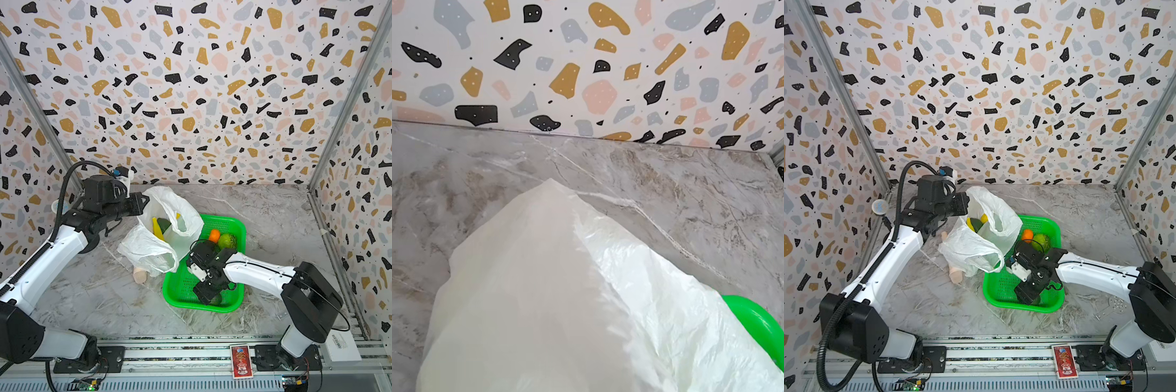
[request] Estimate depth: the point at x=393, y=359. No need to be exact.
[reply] 31 cm
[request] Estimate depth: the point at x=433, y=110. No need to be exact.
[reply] 46 cm
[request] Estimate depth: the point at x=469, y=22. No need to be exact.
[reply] 39 cm
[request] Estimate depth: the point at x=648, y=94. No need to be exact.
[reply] 56 cm
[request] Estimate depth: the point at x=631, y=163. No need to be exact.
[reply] 58 cm
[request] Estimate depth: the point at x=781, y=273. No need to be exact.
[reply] 60 cm
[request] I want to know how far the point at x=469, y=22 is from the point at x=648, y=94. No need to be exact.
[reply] 28 cm
